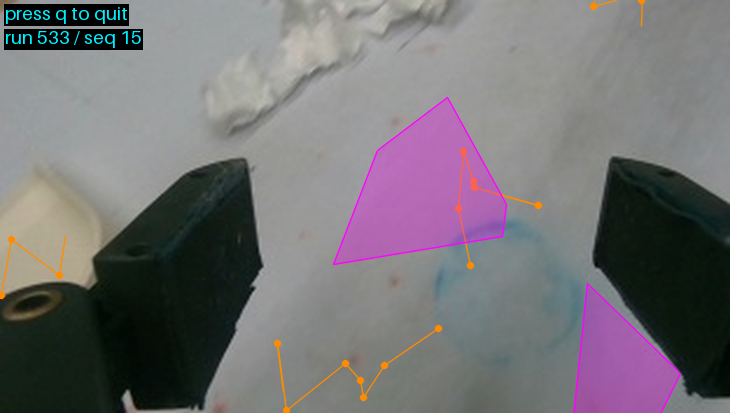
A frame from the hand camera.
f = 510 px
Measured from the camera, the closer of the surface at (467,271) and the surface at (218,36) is the surface at (467,271).
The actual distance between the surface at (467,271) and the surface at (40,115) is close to 24.7 centimetres.
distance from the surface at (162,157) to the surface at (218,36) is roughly 8.2 centimetres
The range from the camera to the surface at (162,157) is 23.6 centimetres.
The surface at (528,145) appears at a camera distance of 18.5 centimetres.
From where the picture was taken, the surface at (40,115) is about 28.2 centimetres away.
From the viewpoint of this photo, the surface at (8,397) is 5.9 centimetres away.
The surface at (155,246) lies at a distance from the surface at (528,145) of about 14.4 centimetres.
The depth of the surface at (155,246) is 7.8 centimetres.
